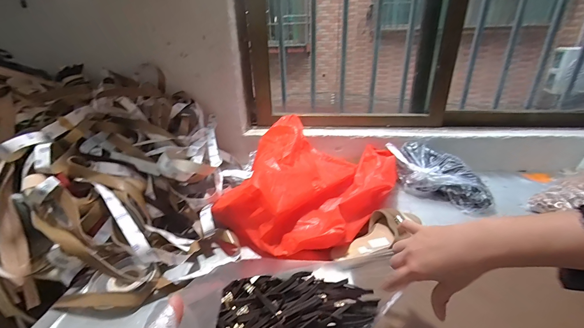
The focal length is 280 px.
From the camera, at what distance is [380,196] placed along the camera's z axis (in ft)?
2.226

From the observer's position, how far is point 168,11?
0.792m

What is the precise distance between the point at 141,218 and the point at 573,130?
1.187 m

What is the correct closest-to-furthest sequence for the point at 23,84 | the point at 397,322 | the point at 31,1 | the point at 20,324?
the point at 397,322 < the point at 20,324 < the point at 23,84 < the point at 31,1

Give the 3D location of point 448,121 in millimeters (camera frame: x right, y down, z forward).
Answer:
(503, -137, 899)

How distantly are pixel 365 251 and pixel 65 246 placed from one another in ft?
1.768

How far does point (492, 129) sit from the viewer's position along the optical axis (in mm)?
863

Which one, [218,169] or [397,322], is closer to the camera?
[397,322]

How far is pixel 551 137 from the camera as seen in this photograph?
0.820m

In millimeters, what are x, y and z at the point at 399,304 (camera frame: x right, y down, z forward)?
(179, 236, 467)

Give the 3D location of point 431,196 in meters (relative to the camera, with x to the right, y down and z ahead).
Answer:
(0.376, 0.088, 0.750)

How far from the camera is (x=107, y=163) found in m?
0.577

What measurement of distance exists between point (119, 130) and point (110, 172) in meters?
0.168

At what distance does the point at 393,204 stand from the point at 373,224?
13.6cm

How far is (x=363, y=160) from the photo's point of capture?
0.825 meters

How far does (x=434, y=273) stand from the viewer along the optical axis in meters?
0.336

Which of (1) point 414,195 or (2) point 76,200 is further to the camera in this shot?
(1) point 414,195

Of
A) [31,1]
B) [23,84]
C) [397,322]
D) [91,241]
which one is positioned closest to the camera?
[397,322]

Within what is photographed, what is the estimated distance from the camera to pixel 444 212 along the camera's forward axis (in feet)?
2.341

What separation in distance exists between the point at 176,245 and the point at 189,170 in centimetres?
15.4

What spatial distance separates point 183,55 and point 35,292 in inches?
26.76

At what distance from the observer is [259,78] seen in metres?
0.889
